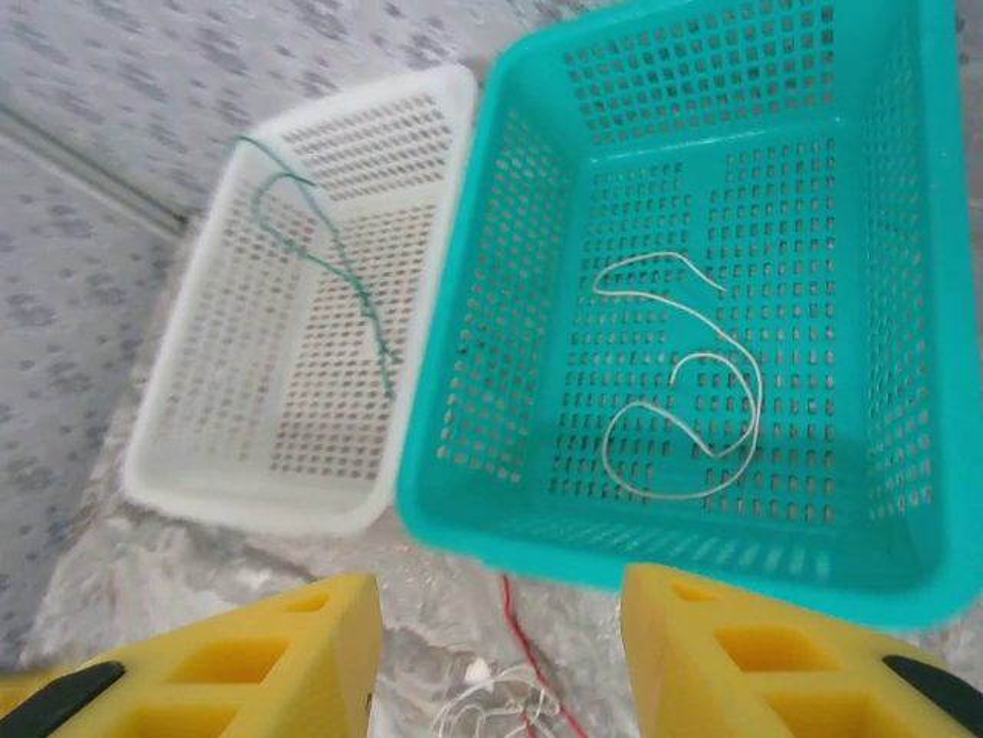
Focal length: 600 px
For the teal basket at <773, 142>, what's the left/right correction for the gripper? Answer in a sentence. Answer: Centering the tool tip on the teal basket at <773, 142> calls for a sideways translation of 194 millimeters to the right.
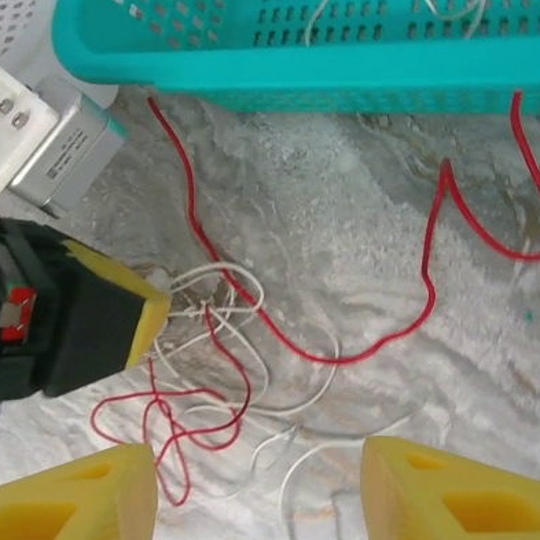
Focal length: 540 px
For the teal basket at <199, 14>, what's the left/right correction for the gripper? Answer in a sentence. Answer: Centering the tool tip on the teal basket at <199, 14> calls for a sideways translation of 29 millimeters to the left.
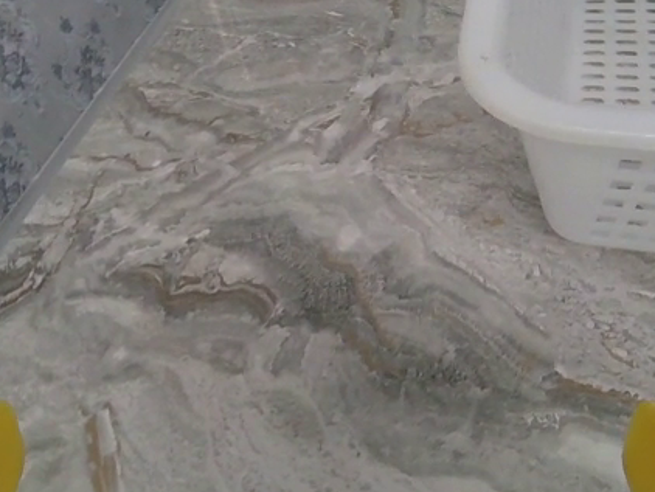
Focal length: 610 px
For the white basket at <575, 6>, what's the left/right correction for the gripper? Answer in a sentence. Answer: Centering the tool tip on the white basket at <575, 6> calls for a sideways translation of 145 millimeters to the right.
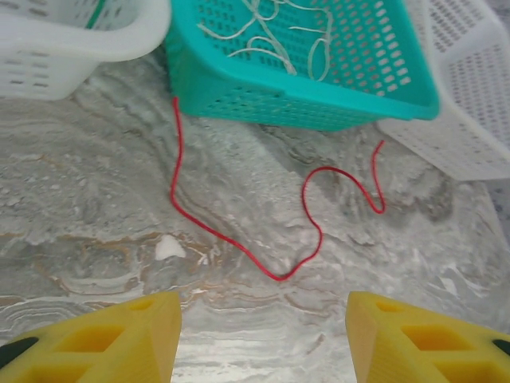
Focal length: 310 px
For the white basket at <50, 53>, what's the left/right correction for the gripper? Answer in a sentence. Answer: Centering the tool tip on the white basket at <50, 53> calls for a sideways translation of 82 millimeters to the left.
